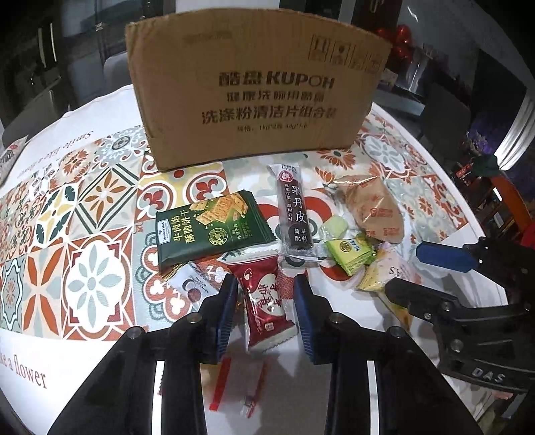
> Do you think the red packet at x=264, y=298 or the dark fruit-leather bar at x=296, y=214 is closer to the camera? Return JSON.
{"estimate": "red packet"}
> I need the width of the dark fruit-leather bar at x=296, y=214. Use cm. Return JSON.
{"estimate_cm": 2.1}
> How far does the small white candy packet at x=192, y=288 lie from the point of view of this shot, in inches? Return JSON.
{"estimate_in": 4.8}
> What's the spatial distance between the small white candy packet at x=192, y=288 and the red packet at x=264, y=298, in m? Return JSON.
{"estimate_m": 0.047}
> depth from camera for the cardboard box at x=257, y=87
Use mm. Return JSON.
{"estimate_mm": 139}
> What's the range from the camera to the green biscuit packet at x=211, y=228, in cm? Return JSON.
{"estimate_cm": 14.7}
